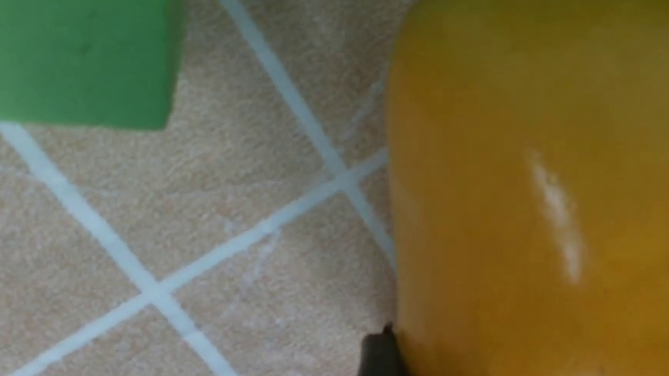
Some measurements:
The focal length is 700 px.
please estimate depth for the spot at 564,284
Measure in centimeters. A rough figure will do.

8 centimetres

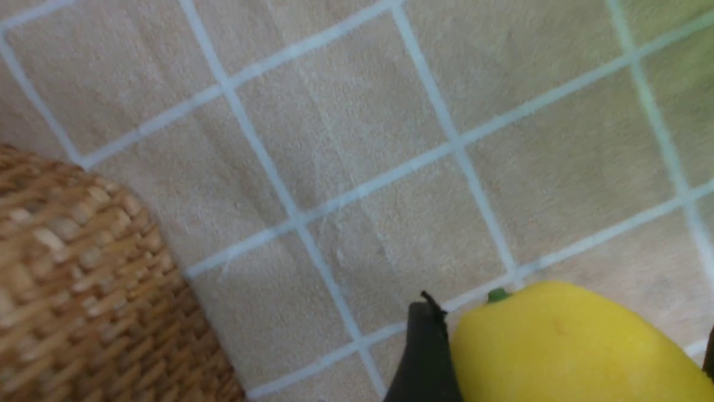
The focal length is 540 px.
please estimate depth for the spot at 161,52
Measure in centimeters. A rough figure will do.

17 centimetres

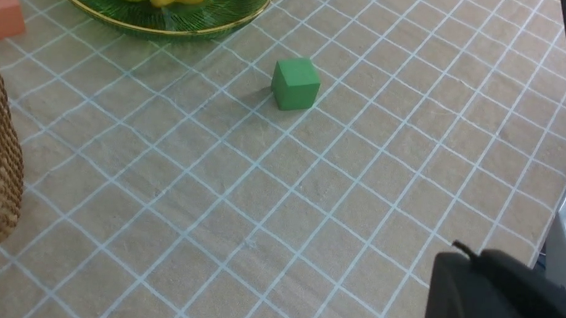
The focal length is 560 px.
please estimate depth for the spot at 236,177
Measure in centimeters. A rough figure will do.

51 centimetres

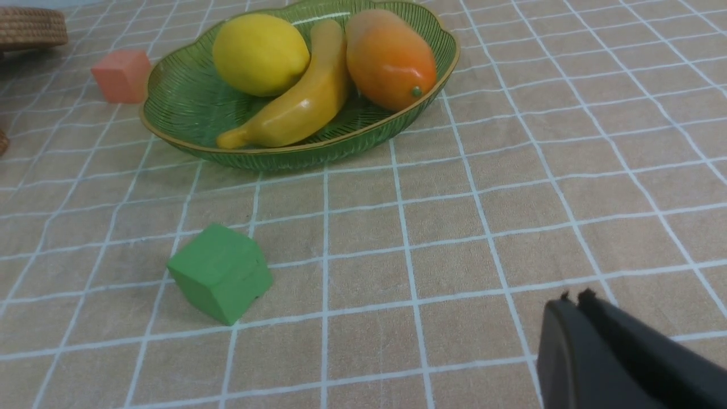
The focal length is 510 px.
please estimate depth for the spot at 262,165
Measure in centimeters. A rough figure will do.

34 centimetres

